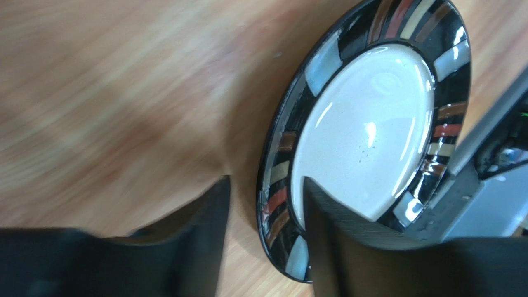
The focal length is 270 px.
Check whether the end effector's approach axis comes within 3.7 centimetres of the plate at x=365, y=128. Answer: no
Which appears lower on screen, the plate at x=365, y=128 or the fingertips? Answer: The fingertips are lower in the picture.
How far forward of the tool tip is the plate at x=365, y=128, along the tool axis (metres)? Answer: 0.062 metres from the fingertips.
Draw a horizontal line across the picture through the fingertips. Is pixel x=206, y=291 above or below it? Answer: In the picture, pixel x=206, y=291 is below the fingertips.
